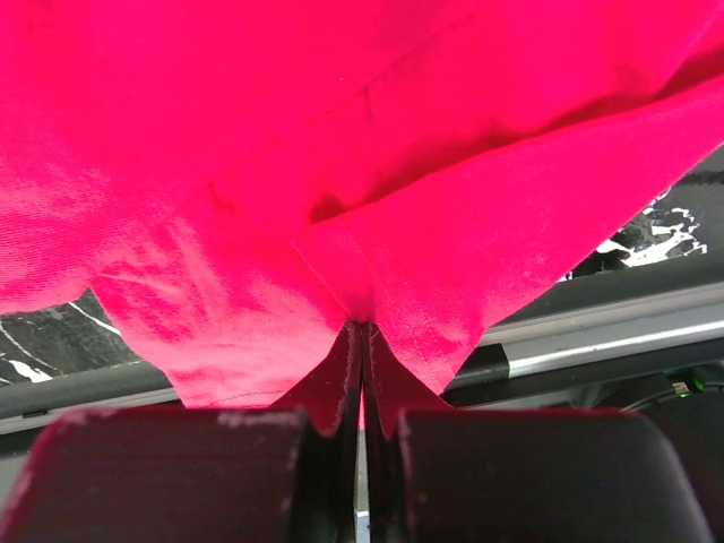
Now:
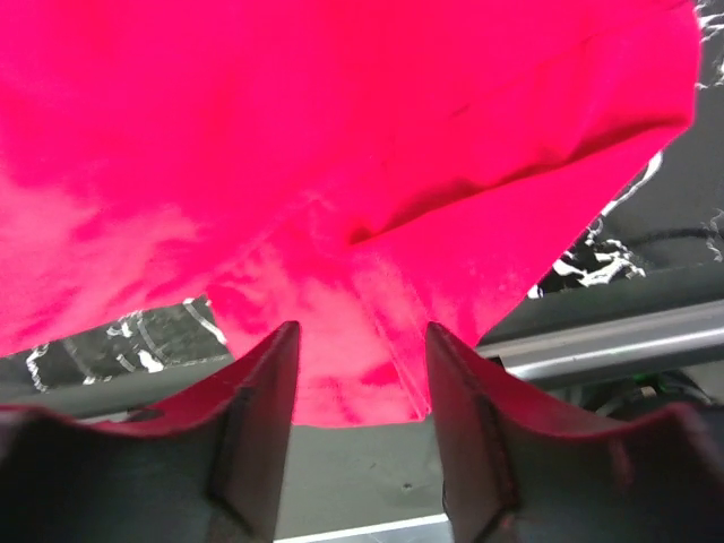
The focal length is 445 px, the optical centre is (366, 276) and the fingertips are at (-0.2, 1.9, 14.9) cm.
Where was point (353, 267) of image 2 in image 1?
[316, 253]
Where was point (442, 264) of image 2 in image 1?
[448, 245]
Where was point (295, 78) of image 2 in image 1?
out of view
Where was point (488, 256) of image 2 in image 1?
[513, 234]
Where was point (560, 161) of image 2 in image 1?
[648, 94]
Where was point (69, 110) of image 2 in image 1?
out of view
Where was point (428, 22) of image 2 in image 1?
out of view
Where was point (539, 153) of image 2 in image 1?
[616, 79]
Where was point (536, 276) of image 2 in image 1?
[574, 260]
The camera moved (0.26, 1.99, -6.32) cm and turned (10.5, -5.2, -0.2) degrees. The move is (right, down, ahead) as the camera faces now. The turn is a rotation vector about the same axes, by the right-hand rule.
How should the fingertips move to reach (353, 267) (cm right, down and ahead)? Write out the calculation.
In image 1: (316, 253)
Lens distortion: small
With the camera's turn undone = (316, 253) rotated by (-10.5, 5.2, 0.2) degrees = (356, 335)
Shift in y = 335 - 267 = 68 px
Pixels from centre = 335 - 276 = 59 px
Depth = (focal length * move down - pixels from centre * move ahead) / shift = (445 * 1.99 - 59 * (-6.32)) / 68 = (885.55 - (-372.88)) / 68 = 1258.43 / 68 = 18.5 cm
Right of the camera = (x - centre x) * depth / focal length = (353 - 366) * 18.5 / 445 = -0.5 cm
Down from the camera = (y - centre y) * depth / focal length = (267 - 276) * 18.5 / 445 = -0.4 cm
From the fingertips = (right, down, depth) - fingertips = (-0.5, -0.4, 18.5) - (-0.2, 1.9, 14.9) = (-0.3, -2.3, 3.6) cm
If I closed now, would that point be between the fingertips? no
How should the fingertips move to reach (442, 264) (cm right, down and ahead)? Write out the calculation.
In image 1: (448, 245)
Lens distortion: small
With the camera's turn undone = (448, 245) rotated by (-10.5, 5.2, 0.2) degrees = (491, 327)
Shift in y = 327 - 264 = 63 px
Pixels from centre = 327 - 276 = 51 px
Depth = (focal length * move down - pixels from centre * move ahead) / shift = (445 * 1.99 - 51 * (-6.32)) / 63 = (885.55 - (-322.32)) / 63 = 1207.87 / 63 = 19.2 cm
Right of the camera = (x - centre x) * depth / focal length = (442 - 366) * 19.2 / 445 = 3.3 cm
Down from the camera = (y - centre y) * depth / focal length = (264 - 276) * 19.2 / 445 = -0.5 cm
From the fingertips = (right, down, depth) - fingertips = (3.3, -0.5, 19.2) - (-0.2, 1.9, 14.9) = (3.5, -2.4, 4.3) cm
If I closed now, would that point be between the fingertips? no
